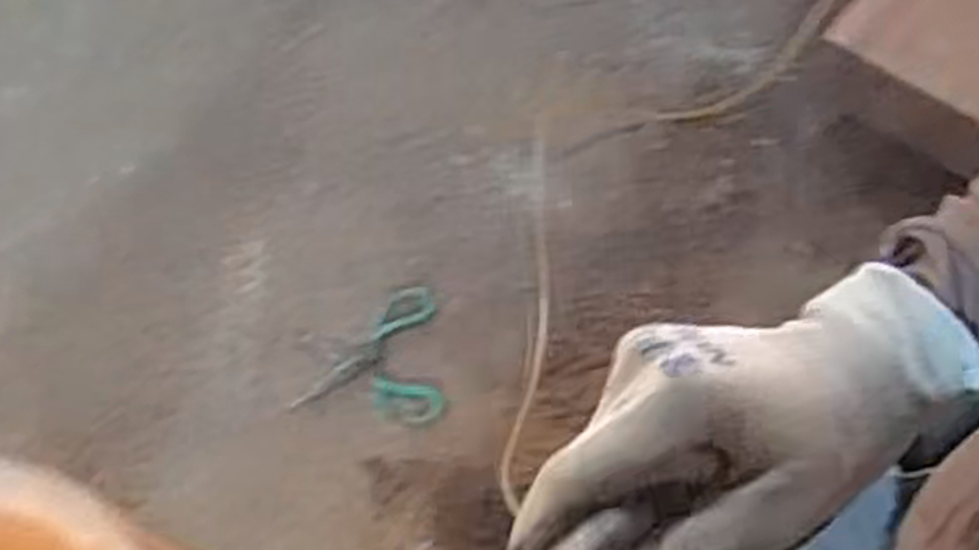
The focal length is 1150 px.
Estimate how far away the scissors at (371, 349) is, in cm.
153.4
